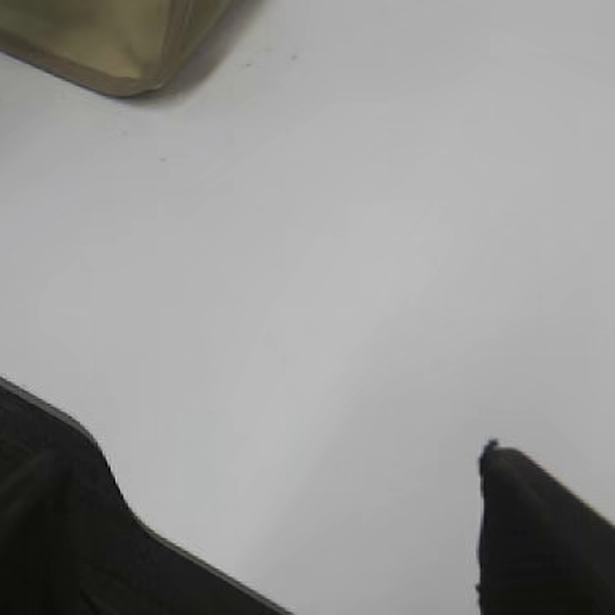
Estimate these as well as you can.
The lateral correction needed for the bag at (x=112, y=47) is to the left.
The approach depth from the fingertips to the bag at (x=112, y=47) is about 30 centimeters.
